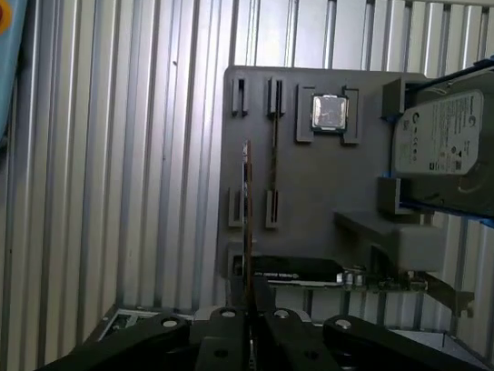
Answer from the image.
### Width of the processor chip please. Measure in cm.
3.3

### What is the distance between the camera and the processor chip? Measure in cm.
34.7

